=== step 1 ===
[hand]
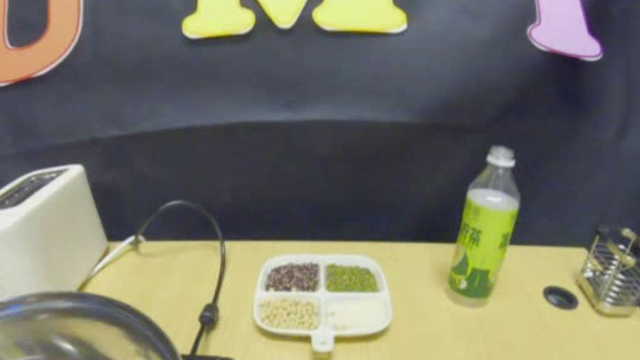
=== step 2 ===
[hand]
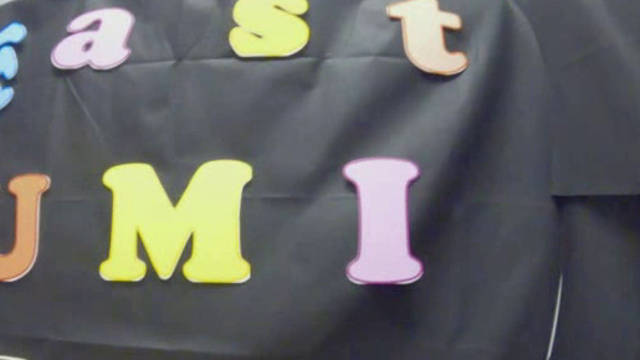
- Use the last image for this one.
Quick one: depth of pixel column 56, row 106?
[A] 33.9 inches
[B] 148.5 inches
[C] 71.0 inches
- A
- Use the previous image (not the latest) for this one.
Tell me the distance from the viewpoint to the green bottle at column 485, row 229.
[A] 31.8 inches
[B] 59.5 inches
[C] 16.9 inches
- C
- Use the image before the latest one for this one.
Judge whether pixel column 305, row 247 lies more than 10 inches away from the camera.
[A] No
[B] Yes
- B
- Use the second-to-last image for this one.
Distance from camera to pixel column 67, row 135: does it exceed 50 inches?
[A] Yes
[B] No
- B
